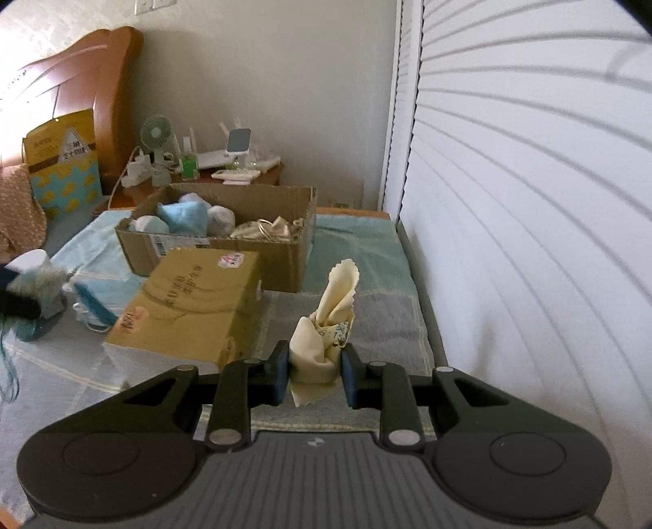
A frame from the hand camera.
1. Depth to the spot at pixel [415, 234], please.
41.3 centimetres.
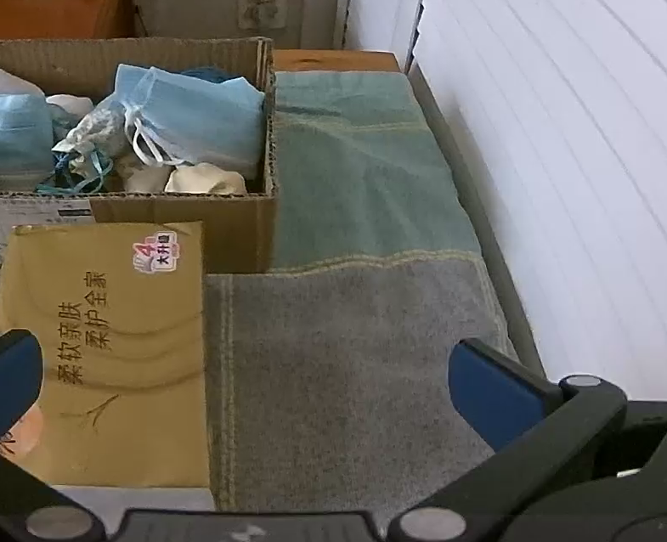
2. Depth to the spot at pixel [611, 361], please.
27.9 centimetres.
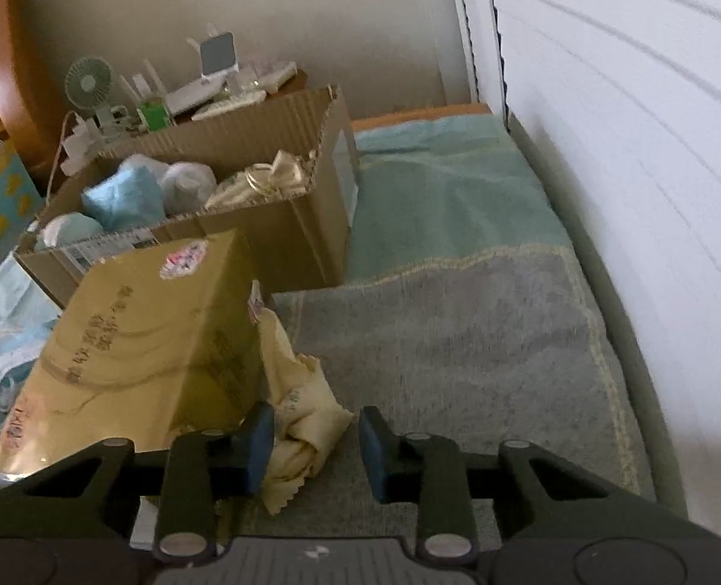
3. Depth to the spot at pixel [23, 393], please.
15.1 centimetres.
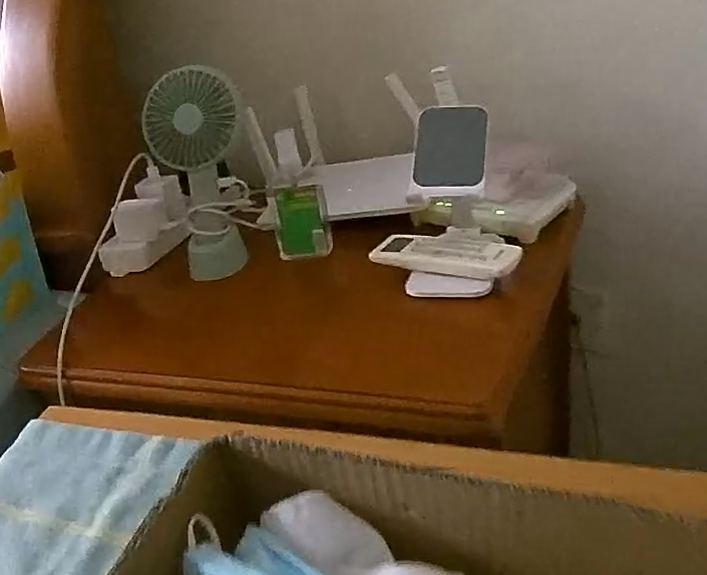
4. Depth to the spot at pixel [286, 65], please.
89.0 centimetres.
